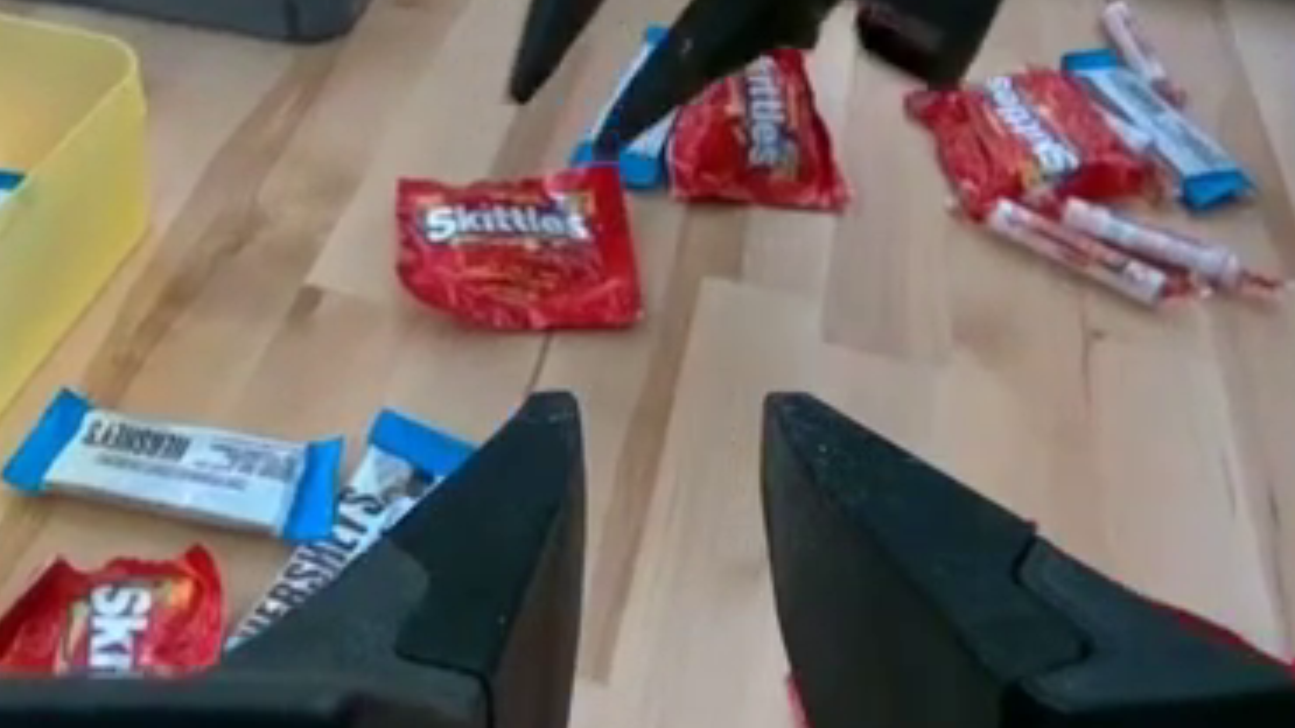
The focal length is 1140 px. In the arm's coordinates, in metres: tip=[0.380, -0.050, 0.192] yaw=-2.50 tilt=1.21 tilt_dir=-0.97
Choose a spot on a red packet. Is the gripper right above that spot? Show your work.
Red packet: pixel (512, 243)
Spot straight below the gripper: below the image
Gap right in the image ≈ -0.016 m
Gap up in the image ≈ 0.226 m
Image right, in the arm's axes = (cos(yaw), sin(yaw)) = (cos(-2.50), sin(-2.50)) = (-0.801, -0.598)
Image up, in the arm's axes = (-sin(yaw), cos(yaw)) = (0.598, -0.801)
Move = gap right × image right + gap up × image up = -0.016 × (-0.801, -0.598) + 0.226 × (0.598, -0.801) = (0.148, -0.171) m
Goal = tip + move = (0.380, -0.050) + (0.148, -0.171) = (0.528, -0.221) m
Distance to move = √(0.148² + (-0.171)²) = 0.226 m
Lined up (within 0.02 m)? 0.226 ≥ 0.02, so no
